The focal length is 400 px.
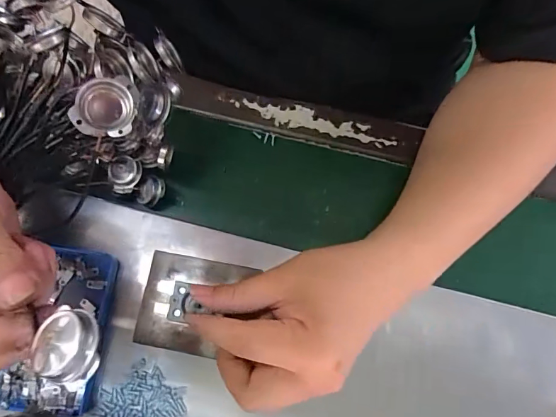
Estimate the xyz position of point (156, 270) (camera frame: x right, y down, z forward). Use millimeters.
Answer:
(-86, 43, 277)

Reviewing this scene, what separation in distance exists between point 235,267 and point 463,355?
196 mm

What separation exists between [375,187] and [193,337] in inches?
7.71

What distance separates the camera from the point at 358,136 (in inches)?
14.43

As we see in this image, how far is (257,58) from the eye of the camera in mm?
353

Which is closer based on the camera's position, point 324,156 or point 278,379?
point 278,379

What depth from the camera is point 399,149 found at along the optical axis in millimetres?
363

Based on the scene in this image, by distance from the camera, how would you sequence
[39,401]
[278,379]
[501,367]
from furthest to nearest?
1. [501,367]
2. [39,401]
3. [278,379]

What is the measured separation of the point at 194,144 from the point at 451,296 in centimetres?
25.2

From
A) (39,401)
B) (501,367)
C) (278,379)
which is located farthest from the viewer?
(501,367)

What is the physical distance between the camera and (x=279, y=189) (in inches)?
13.80

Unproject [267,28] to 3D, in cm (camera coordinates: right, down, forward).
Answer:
(-1.0, -15.1, 34.6)

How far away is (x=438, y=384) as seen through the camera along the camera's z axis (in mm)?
324

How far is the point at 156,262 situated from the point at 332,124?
0.20 metres

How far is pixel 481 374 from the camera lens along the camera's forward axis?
0.32m

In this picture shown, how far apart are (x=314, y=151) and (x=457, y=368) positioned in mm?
208

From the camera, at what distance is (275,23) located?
1.130 ft

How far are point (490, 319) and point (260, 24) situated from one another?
0.30m

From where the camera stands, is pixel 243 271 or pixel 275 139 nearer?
pixel 243 271

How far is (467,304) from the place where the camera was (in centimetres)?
34.2

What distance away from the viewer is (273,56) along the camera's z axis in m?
0.35

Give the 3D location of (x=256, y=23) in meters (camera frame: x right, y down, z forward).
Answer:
(-0.019, -0.155, 0.343)

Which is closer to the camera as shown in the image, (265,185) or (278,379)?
(278,379)
